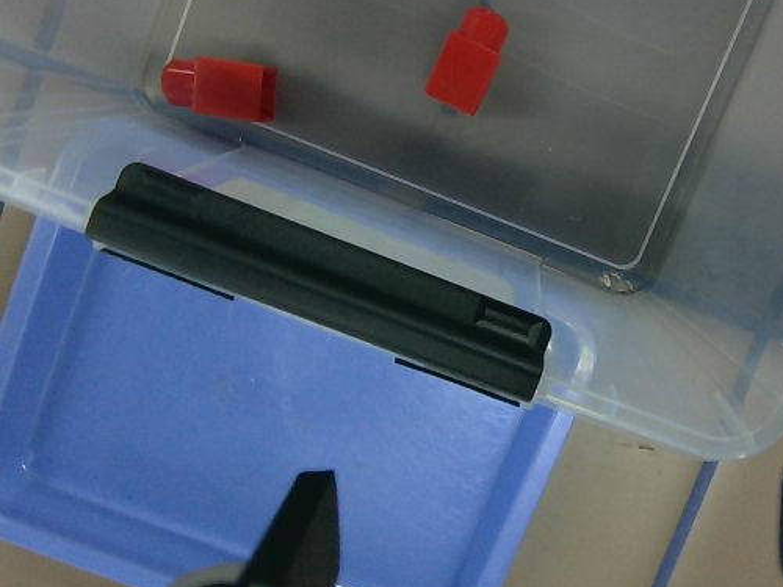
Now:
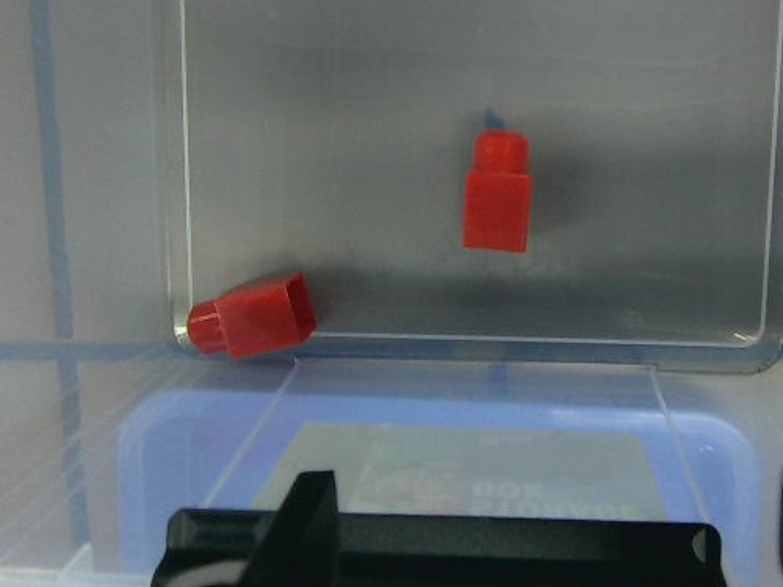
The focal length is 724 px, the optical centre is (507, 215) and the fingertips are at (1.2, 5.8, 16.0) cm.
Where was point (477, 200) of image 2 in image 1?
[451, 55]
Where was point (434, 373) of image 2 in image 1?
[358, 196]
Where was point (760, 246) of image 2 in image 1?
[660, 193]
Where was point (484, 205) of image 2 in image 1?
[455, 62]
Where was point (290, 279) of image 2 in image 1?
[267, 67]
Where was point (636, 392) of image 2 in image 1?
[520, 271]
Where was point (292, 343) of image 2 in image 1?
[250, 120]
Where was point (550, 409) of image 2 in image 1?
[446, 252]
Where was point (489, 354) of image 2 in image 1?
[409, 200]
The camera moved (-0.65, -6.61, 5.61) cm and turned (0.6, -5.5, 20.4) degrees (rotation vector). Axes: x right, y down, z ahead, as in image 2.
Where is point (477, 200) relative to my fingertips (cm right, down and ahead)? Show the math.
Same point in image 1: (451, 55)
Lens distortion: small
Corrected for the turn = (451, 55) rotated by (-0.6, 5.5, -20.4) degrees = (469, 81)
Shift in y = 81 - 200 = -119 px
Pixels from centre = 81 - 215 = -134 px
Depth = (focal length × move down - pixels from centre × move ahead) / shift = (724 × (-6.61) - (-134) × 5.61) / (-119) = (-4785.64 - (-751.74)) / (-119) = -4033.9 / (-119) = 33.9 cm
Right of the camera = (x - centre x) × depth / focal length = (477 - 507) × 33.9 / 724 = -1.4 cm
Down from the camera = (y - centre y) × depth / focal length = (200 - 215) × 33.9 / 724 = -0.7 cm
Offset = (right, down, depth) - fingertips = (-1.4, -0.7, 33.9) - (1.2, 5.8, 16.0) = (-2.6, -6.5, 17.9) cm
If I closed now, would that point be between the fingertips? no
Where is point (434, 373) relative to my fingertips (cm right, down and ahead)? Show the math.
Same point in image 1: (358, 196)
Lens distortion: small
Corrected for the turn = (358, 196) rotated by (-0.6, 5.5, -20.4) degrees = (432, 244)
Shift in y = 244 - 373 = -129 px
Pixels from centre = 244 - 215 = 29 px
Depth = (focal length × move down - pixels from centre × move ahead) / shift = (724 × (-6.61) - 29 × 5.61) / (-129) = (-4785.64 - 162.69) / (-129) = -4948.33 / (-129) = 38.4 cm
Right of the camera = (x - centre x) × depth / focal length = (434 - 507) × 38.4 / 724 = -3.9 cm
Down from the camera = (y - centre y) × depth / focal length = (373 - 215) × 38.4 / 724 = 8.4 cm
Offset = (right, down, depth) - fingertips = (-3.9, 8.4, 38.4) - (1.2, 5.8, 16.0) = (-5.1, 2.6, 22.4) cm
If I closed now, would that point be between the fingertips? no
